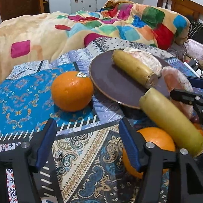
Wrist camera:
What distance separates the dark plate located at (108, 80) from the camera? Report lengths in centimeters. Depth: 23.3 cm.
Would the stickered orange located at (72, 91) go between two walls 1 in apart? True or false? false
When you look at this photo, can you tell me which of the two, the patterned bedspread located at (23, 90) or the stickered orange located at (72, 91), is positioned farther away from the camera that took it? I think the patterned bedspread.
